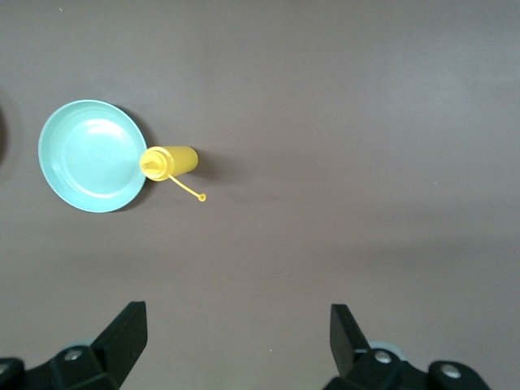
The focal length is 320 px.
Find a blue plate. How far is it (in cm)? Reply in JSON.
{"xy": [91, 145], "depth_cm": 56.7}
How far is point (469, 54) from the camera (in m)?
0.517
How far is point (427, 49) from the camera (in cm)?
51.8
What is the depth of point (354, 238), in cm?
58.1
